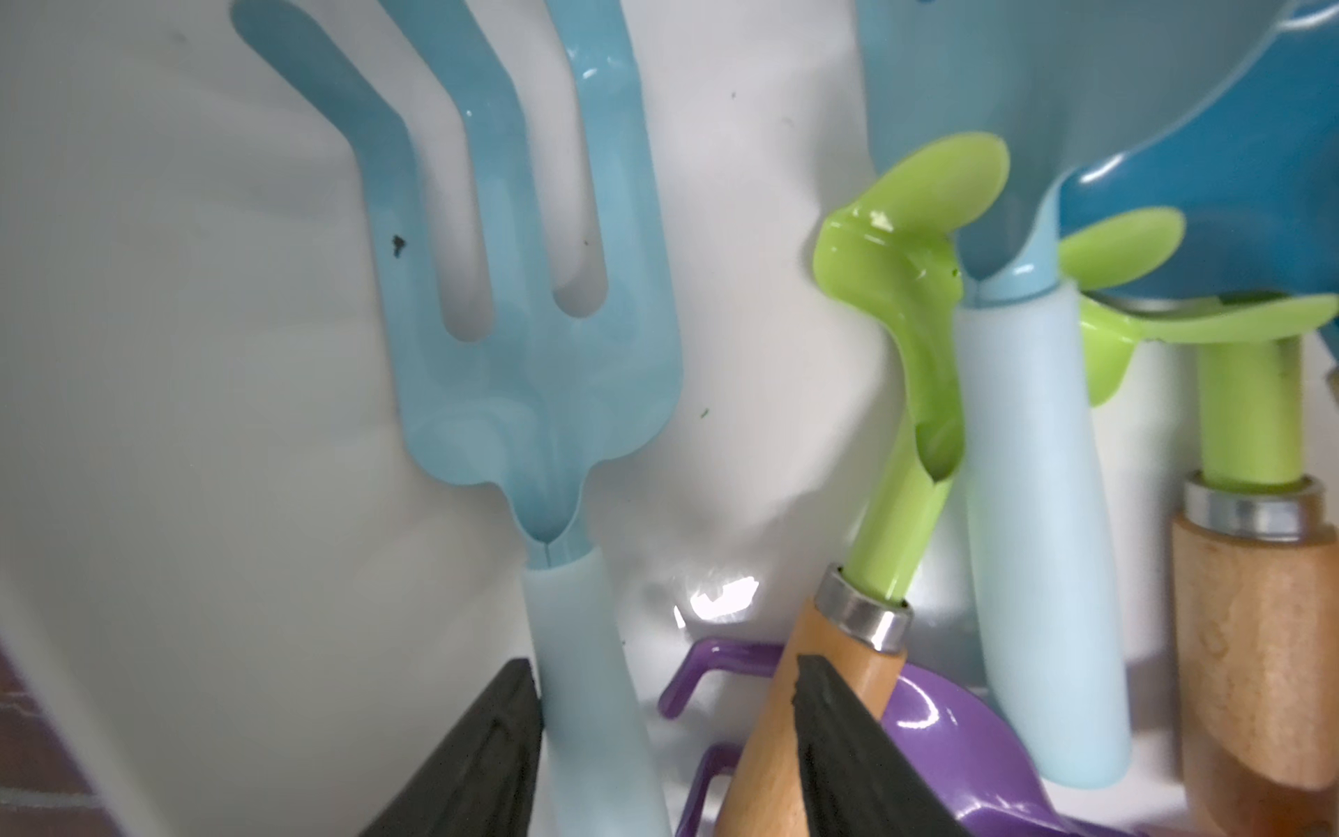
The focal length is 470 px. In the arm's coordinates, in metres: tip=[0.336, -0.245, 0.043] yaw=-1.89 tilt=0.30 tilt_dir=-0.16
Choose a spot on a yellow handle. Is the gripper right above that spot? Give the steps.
Yellow handle: at (764, 800)
Where the gripper would land: (673, 600)
Error right in the picture ≈ 0.022 m
Error up in the picture ≈ -0.031 m
Picture right, in the arm's axes = (cos(yaw), sin(yaw)) = (cos(-1.89), sin(-1.89)) = (-0.314, -0.949)
Picture up, in the arm's axes = (-sin(yaw), cos(yaw)) = (0.949, -0.314)
Move = error right × picture right + error up × picture up = 0.022 × (-0.314, -0.949) + (-0.031) × (0.949, -0.314) = (-0.036, -0.011) m
Goal = tip + move = (0.336, -0.245) + (-0.036, -0.011) = (0.300, -0.256) m
Distance to move = √((-0.036)² + (-0.011)²) = 0.038 m
Lined up (within 0.02 m)? 0.038 ≥ 0.02, so no
